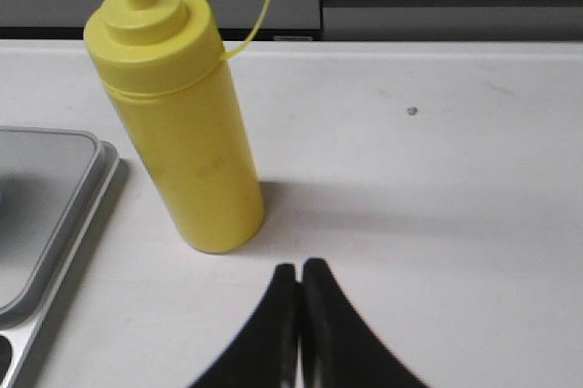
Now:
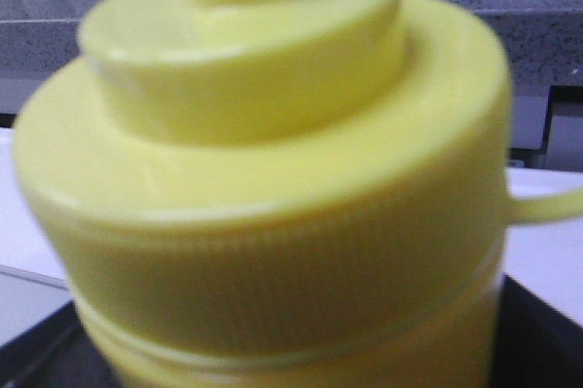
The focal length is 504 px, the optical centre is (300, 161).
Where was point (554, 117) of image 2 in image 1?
[324, 9]
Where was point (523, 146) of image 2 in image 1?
[310, 27]
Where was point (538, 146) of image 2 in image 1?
[319, 27]
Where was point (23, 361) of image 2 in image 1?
on the gripper
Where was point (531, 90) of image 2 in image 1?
out of view
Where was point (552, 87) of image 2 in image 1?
out of view
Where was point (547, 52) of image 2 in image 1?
out of view
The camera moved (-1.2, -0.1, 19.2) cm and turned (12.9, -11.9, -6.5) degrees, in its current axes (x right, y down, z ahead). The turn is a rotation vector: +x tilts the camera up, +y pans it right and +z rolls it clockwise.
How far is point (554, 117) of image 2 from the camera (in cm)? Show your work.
Match in image 1: (324, 9)
Lens distortion: small
Corrected for the turn = (324, 9) rotated by (-12.9, 11.9, 6.5) degrees = (439, 133)
Shift in x = 439 - 554 = -115 px
Pixels from centre = 439 - 300 = 139 px
Depth = (focal length * move right - pixels from centre * move ahead) / shift = (504 * (-1.2) - 139 * 19.2) / (-115) = (-604.8 - 2668.8) / (-115) = -3273.6 / (-115) = 28.5 cm
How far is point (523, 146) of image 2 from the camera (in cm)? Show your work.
Match in image 1: (310, 27)
Lens distortion: small
Corrected for the turn = (310, 27) rotated by (-12.9, 11.9, 6.5) degrees = (424, 150)
Shift in x = 424 - 523 = -99 px
Pixels from centre = 424 - 300 = 124 px
Depth = (focal length * move right - pixels from centre * move ahead) / shift = (504 * (-1.2) - 124 * 19.2) / (-99) = (-604.8 - 2380.8) / (-99) = -2985.6 / (-99) = 30.2 cm
